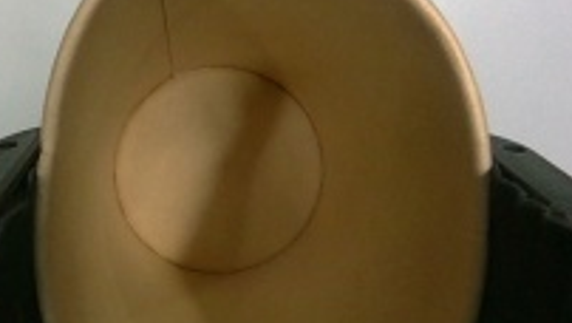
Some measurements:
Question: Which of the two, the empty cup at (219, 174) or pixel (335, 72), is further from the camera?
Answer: The empty cup at (219, 174).

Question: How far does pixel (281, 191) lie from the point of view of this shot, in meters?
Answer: Approx. 0.160 m.

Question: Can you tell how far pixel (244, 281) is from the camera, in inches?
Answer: Approx. 5.9 in.

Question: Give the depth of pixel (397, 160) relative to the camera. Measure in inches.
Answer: Approx. 4.2 in.

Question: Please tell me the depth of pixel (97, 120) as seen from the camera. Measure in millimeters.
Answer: Approx. 104 mm.

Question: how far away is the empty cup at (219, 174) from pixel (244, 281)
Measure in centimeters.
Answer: Approx. 2.8 cm.

